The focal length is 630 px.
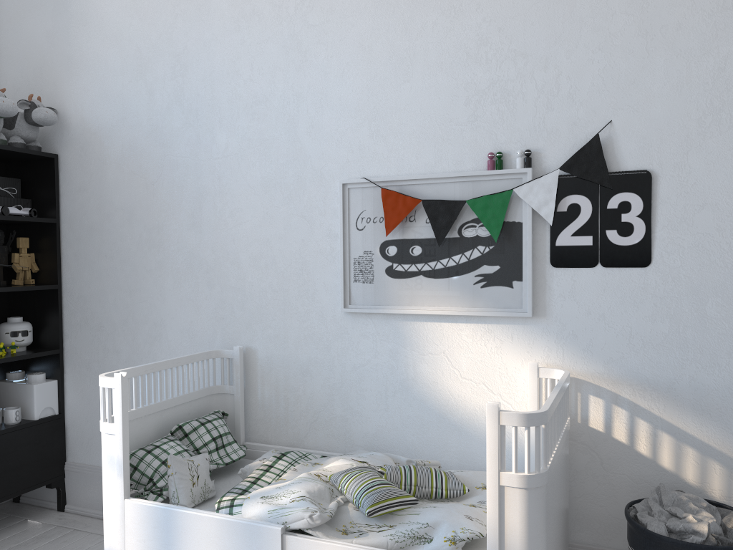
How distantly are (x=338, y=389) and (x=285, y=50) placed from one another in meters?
1.33

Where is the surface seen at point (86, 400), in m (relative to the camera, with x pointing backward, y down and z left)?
(-2.94, 0.56, 1.30)

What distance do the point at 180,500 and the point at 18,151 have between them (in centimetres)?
174

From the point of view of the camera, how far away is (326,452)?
2429 millimetres

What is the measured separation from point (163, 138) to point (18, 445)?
1.48 m

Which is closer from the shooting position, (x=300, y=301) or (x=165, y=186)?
(x=300, y=301)

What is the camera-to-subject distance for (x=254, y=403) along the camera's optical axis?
2579 millimetres

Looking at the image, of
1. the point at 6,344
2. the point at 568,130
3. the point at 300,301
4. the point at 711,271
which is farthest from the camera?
the point at 6,344

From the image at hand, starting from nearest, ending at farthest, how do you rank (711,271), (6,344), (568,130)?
(711,271)
(568,130)
(6,344)

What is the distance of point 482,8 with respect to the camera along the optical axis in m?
2.16

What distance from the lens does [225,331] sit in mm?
2621

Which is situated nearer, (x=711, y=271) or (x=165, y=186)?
(x=711, y=271)

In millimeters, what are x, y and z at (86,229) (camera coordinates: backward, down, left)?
(-2904, -232, 1279)

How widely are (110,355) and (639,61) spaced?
7.96 feet

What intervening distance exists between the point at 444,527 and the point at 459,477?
1.10 ft

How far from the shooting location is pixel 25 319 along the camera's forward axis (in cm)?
304

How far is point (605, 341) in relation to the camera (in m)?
2.04

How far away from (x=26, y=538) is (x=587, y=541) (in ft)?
7.46

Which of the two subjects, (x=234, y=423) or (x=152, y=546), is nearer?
(x=152, y=546)

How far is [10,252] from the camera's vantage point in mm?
3069

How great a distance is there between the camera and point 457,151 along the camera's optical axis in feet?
7.26

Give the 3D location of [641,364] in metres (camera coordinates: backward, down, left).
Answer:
(-2.00, 0.26, -0.87)

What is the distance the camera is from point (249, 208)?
2.56 meters
